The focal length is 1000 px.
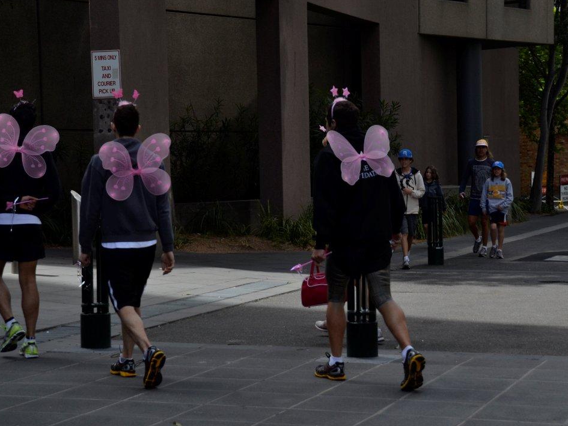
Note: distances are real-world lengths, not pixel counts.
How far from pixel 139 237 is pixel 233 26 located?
658 inches

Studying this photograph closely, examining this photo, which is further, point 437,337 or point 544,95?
point 544,95

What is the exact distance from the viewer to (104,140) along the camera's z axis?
44.8ft

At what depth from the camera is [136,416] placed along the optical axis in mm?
5481

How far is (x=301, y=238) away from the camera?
1797 centimetres

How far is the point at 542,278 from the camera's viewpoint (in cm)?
1290

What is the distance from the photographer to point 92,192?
6.35 metres

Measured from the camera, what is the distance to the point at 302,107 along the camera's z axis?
19653mm

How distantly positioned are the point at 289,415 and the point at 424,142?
21759 mm

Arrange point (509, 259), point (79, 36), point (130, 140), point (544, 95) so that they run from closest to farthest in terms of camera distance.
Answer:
point (130, 140) → point (509, 259) → point (79, 36) → point (544, 95)

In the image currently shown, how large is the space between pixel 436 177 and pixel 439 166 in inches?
475

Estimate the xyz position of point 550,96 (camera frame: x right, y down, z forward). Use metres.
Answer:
(9.07, -3.97, 34.00)

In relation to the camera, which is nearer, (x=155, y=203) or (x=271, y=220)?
(x=155, y=203)

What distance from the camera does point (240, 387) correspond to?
6.19 m

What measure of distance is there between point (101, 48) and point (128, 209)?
915 cm

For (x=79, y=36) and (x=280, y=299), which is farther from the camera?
(x=79, y=36)

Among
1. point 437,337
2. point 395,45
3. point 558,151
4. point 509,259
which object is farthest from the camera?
point 558,151

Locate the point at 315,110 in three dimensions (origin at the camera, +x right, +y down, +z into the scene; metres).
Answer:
(0.68, -2.18, 21.35)

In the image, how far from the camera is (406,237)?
558 inches

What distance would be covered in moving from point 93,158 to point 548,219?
942 inches

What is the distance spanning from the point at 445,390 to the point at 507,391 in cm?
36

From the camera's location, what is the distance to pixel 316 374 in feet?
21.2

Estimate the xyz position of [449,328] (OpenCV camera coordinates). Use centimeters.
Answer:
(144, 101, 874)
